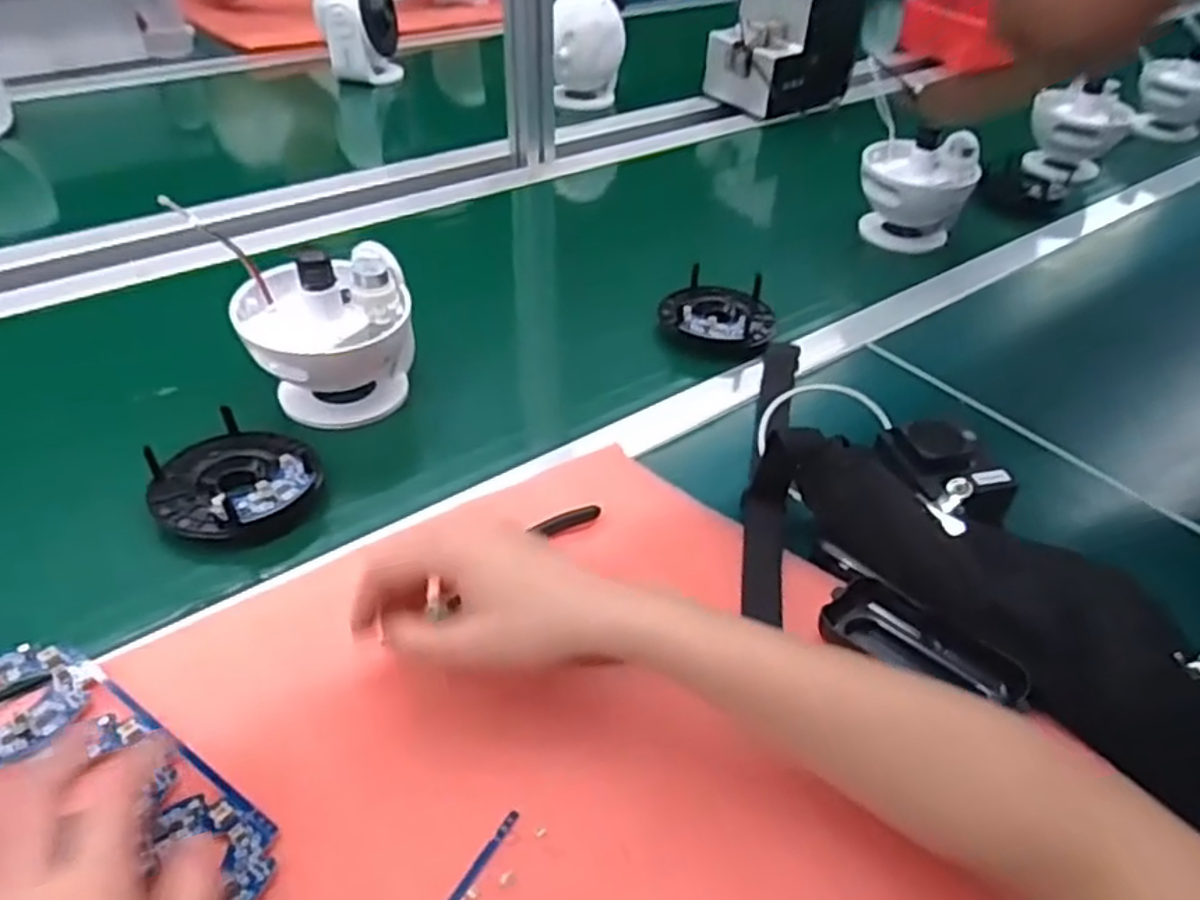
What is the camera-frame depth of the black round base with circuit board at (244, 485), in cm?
53.1
